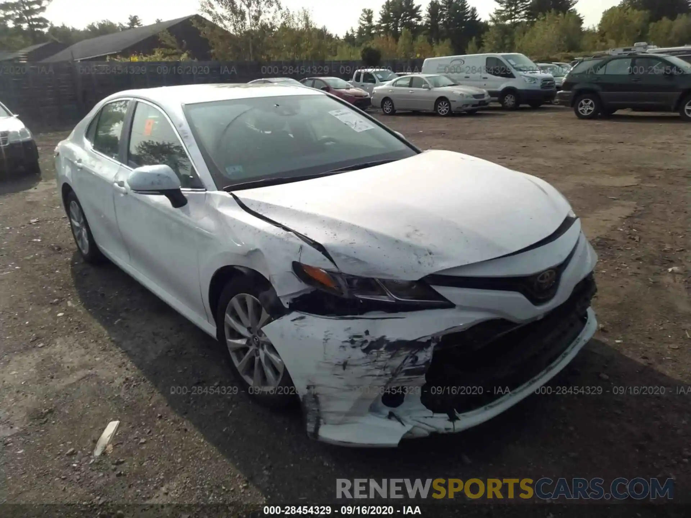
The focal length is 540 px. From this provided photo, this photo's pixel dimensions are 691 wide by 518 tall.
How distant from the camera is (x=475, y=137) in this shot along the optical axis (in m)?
12.9

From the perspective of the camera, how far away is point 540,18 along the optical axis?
55.9 m

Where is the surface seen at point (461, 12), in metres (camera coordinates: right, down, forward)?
(16.30, -34.71, 75.50)

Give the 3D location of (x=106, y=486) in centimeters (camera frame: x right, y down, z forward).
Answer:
(-111, 105, 248)

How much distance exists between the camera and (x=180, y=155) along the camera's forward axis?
10.6 feet

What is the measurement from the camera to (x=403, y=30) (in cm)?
6059

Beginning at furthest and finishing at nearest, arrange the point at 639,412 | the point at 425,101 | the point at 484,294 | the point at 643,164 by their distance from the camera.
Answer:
the point at 425,101 → the point at 643,164 → the point at 639,412 → the point at 484,294

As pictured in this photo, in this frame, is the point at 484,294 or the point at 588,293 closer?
the point at 484,294

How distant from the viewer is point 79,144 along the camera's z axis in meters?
4.81

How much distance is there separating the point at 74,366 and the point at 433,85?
56.6 ft

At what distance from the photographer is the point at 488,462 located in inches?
97.3

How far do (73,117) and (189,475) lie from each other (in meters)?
22.1

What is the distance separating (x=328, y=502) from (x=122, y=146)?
2.96 m

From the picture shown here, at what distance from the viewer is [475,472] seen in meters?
2.42

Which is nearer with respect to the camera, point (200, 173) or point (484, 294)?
point (484, 294)

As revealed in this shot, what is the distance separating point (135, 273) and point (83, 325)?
0.57 meters

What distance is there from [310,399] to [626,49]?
24.5 m

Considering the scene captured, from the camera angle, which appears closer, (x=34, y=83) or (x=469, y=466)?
(x=469, y=466)

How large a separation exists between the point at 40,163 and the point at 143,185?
10.4 metres

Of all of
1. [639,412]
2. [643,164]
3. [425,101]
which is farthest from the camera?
[425,101]

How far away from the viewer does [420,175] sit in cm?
309

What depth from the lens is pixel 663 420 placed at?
2.67 metres

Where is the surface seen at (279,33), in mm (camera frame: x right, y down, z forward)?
(-4336, -14909, 35375)
